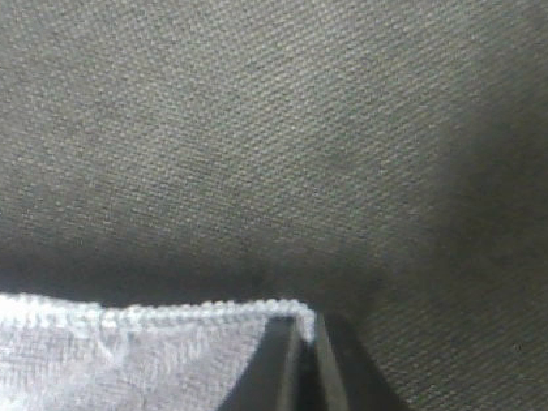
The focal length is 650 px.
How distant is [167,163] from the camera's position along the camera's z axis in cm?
15.2

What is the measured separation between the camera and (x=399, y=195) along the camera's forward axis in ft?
0.50

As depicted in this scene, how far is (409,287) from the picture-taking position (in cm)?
15.3

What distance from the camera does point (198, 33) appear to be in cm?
15.1

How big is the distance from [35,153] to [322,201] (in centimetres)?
6.6

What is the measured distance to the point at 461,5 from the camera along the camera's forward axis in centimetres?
15.1

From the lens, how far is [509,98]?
15.2 cm

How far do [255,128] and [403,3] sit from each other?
4.5 cm

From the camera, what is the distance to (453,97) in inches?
5.98

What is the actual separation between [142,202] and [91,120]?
22 mm

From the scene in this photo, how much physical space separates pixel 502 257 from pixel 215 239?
0.07 m

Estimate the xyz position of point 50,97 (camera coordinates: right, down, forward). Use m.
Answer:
(-0.051, -0.025, 0.151)

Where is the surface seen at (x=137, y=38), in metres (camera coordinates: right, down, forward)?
(-0.031, -0.038, 0.151)

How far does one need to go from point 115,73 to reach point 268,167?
4.1 centimetres

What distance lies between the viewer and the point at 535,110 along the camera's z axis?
0.15m

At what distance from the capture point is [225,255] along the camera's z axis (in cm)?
15.3

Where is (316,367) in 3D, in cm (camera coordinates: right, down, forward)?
(0.6, 2.5, 9.9)

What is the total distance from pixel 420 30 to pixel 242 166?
5.3cm
